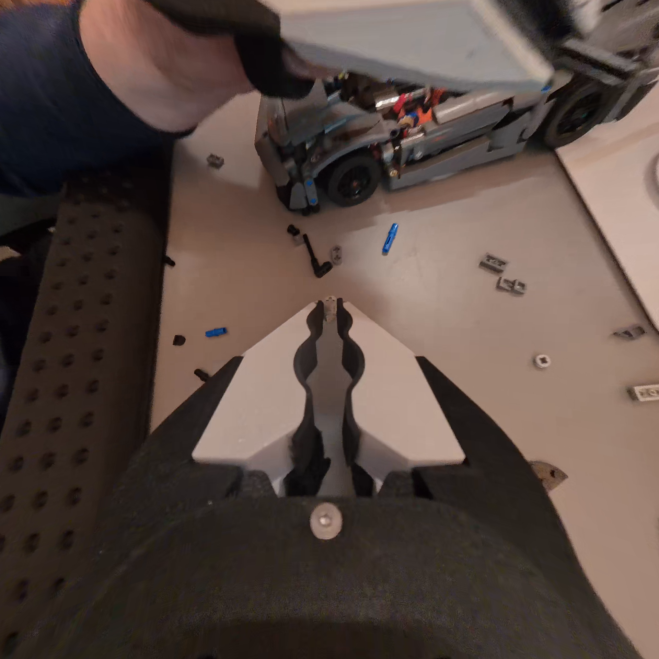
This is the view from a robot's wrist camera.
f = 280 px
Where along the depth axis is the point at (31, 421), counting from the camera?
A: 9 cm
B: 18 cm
B
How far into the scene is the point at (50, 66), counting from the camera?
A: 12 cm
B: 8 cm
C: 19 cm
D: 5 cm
C
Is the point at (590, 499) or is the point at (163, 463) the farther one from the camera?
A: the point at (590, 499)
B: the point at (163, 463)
A
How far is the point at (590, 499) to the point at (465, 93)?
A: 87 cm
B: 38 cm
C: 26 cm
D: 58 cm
C
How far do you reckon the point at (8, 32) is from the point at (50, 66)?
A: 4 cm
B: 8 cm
A
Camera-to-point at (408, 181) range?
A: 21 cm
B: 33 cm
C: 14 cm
A
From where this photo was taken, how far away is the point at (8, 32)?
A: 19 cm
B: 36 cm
A
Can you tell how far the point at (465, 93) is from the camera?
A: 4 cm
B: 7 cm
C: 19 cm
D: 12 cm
C
